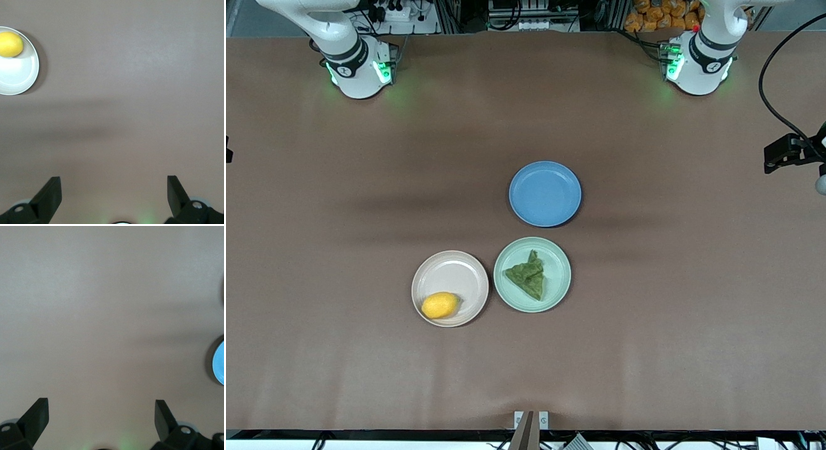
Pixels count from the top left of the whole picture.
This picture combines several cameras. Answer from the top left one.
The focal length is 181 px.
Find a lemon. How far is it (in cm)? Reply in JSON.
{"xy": [7, 44], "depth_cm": 48.3}
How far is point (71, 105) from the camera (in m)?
0.583
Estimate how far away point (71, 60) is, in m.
0.558
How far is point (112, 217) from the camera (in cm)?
65.5
